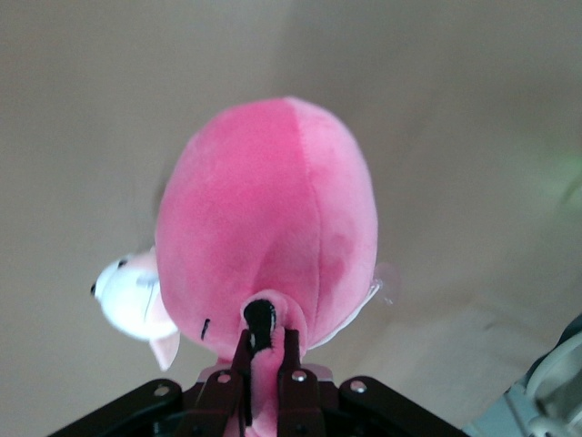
* **depth difference (the spot at x=372, y=355 farther than the spot at x=320, y=374):** 21 inches
* **Distance (the spot at x=372, y=355, the spot at x=254, y=150):** 24 inches
* **dist the spot at x=330, y=205 to the spot at x=124, y=318:** 12 inches
* **the spot at x=82, y=243 distance to camera:** 20 inches
* **estimated depth of the spot at x=254, y=150:** 7 inches
* **more distant of the spot at x=124, y=318 / the spot at x=330, y=205:** The spot at x=124, y=318
